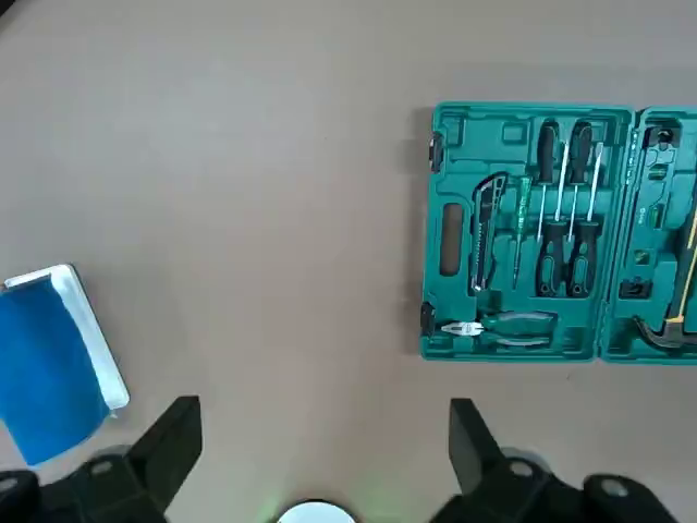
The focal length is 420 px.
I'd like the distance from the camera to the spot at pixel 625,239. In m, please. 0.568 m
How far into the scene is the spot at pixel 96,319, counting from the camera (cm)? 63.8 cm
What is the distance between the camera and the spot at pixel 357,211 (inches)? 23.4 in
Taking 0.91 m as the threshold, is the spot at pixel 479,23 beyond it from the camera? no
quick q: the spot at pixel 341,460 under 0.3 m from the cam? no
